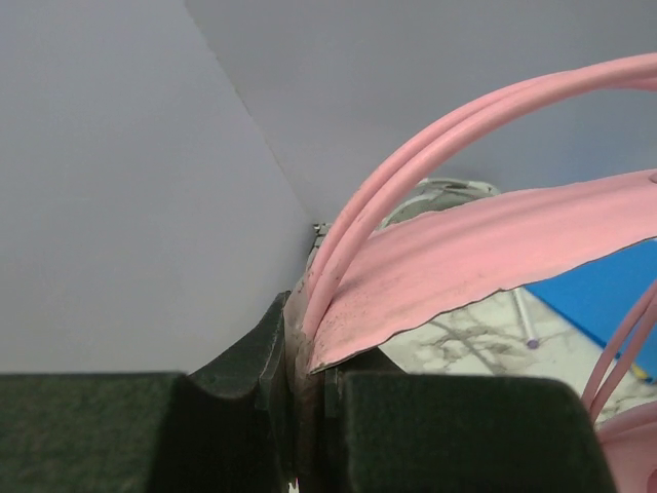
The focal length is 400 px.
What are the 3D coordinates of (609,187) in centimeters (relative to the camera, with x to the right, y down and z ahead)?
(6.4, -1.5, 9.2)

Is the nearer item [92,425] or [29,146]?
[92,425]

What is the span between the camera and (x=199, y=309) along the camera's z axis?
529 millimetres

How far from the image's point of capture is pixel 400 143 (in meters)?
0.608

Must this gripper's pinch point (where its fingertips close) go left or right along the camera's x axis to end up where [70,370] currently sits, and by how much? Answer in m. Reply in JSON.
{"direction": "left", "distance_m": 0.241}

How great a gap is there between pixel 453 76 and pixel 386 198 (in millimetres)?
483

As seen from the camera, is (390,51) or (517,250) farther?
(390,51)

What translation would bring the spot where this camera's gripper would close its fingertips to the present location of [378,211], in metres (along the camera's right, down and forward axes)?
(0.017, -0.028, -0.056)

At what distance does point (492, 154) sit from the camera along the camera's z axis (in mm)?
579

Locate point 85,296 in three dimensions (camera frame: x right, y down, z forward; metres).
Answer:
(-0.242, 0.044, 0.392)

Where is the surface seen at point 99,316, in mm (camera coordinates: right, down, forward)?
(-236, 66, 403)

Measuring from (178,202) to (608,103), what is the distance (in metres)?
0.537

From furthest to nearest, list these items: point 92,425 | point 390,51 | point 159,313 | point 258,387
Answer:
point 390,51, point 159,313, point 258,387, point 92,425

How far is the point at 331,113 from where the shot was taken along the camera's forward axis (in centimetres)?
59.9

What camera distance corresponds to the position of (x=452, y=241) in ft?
0.309

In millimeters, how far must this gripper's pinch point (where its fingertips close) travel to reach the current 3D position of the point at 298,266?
609

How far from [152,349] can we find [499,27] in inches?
21.07

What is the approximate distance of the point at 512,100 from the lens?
0.085 m

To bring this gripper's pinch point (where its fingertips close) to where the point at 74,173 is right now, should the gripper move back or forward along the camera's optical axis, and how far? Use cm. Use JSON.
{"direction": "forward", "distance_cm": 23.7}

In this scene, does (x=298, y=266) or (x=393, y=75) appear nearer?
(x=393, y=75)

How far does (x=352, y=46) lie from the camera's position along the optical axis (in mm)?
510

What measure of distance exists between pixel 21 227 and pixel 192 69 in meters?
0.301

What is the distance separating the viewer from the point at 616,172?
54.5 centimetres

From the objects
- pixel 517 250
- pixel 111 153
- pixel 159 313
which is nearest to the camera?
pixel 517 250

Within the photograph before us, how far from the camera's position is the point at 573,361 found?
1.515 feet

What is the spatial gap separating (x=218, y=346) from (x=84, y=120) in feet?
1.047

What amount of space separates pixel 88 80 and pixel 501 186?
558mm
